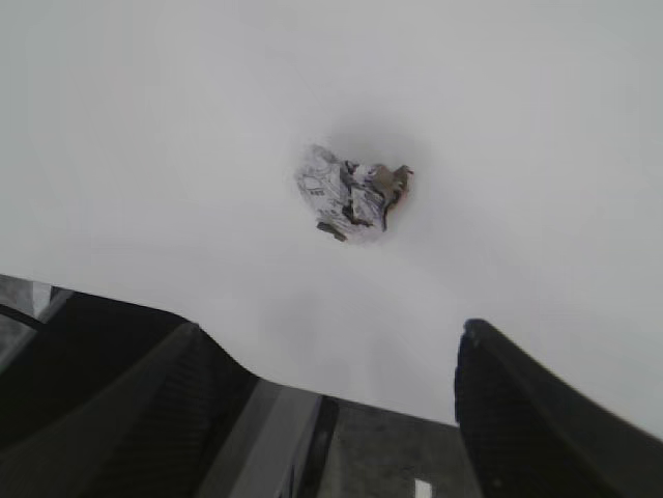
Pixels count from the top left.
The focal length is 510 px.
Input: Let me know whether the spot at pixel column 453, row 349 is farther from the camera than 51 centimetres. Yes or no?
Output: No.
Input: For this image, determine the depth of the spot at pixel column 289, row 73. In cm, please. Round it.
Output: Roughly 24 centimetres.
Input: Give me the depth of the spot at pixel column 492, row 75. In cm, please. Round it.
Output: Roughly 23 centimetres.
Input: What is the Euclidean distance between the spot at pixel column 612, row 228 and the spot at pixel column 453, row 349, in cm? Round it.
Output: Roughly 9 centimetres.
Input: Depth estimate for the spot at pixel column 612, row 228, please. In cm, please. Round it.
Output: Roughly 24 centimetres.
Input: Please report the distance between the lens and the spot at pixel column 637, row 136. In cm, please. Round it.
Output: Roughly 23 centimetres.
